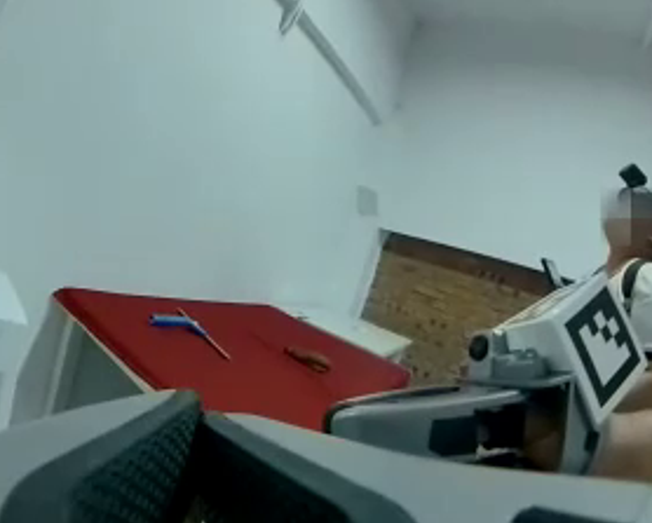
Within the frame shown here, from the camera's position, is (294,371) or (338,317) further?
(338,317)

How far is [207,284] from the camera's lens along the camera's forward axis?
143.4 cm

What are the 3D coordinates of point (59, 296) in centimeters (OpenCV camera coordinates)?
(-75.0, 11.4, 82.1)

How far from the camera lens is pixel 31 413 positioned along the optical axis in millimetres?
845

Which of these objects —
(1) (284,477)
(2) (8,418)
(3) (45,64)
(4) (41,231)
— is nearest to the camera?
(1) (284,477)

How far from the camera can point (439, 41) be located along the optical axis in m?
2.616

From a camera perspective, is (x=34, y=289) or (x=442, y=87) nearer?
(x=34, y=289)

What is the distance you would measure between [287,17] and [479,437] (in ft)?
5.579

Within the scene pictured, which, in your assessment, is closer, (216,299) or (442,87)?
(216,299)

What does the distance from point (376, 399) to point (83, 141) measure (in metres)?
0.996

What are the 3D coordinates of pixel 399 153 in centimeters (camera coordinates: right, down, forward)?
(55.9, -77.2, 263.9)

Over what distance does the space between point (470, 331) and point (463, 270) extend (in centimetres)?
40.9

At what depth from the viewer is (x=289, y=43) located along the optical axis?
4.893ft

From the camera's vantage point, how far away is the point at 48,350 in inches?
33.53

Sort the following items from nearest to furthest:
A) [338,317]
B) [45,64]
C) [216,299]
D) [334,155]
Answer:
[45,64] → [216,299] → [334,155] → [338,317]

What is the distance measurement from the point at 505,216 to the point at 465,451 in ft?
8.097

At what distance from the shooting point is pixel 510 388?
0.720ft

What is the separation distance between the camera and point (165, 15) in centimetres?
90.6

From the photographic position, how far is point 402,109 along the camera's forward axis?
2.662m

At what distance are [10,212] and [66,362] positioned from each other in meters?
0.500

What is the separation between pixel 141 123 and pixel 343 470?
1.145 m

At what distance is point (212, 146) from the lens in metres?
1.243

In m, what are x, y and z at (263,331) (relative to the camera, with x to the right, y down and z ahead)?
(-0.223, 0.266, 1.318)
